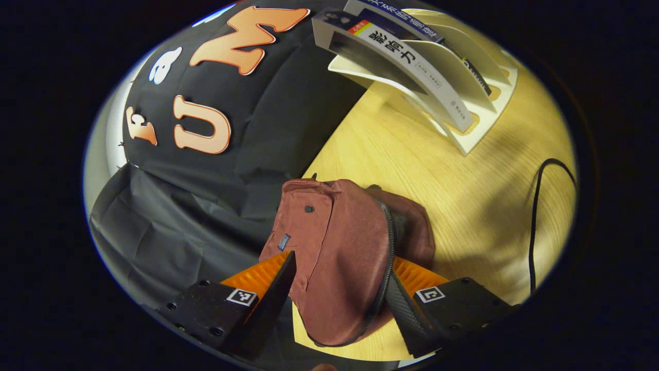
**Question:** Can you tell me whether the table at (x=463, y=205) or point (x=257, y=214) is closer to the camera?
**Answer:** It's the table at (x=463, y=205).

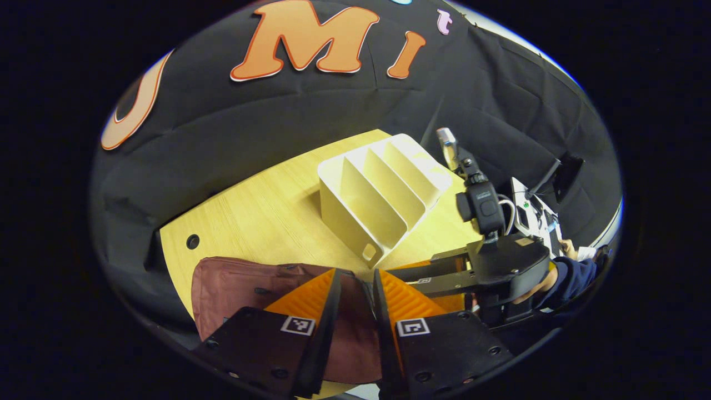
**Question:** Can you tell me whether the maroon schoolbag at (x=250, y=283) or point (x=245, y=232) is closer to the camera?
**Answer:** It's the maroon schoolbag at (x=250, y=283).

